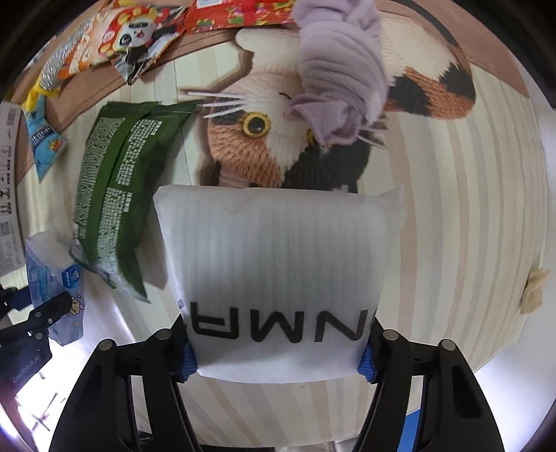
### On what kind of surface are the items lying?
A striped surface with a printed picture

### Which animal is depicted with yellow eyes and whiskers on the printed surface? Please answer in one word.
Cat

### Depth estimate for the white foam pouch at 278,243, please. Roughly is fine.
The white foam pouch at 278,243 sits about 71 millimetres away.

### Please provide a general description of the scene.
A pale, rounded package with dark lettering is in the foreground, between dark mechanical gripper fingers. Behind it is a striped surface bearing a printed animal face, with several colourful wrappers and a twisted lavender item lying towards the top and left.

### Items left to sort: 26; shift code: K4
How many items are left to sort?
There are 26 items left to sort.

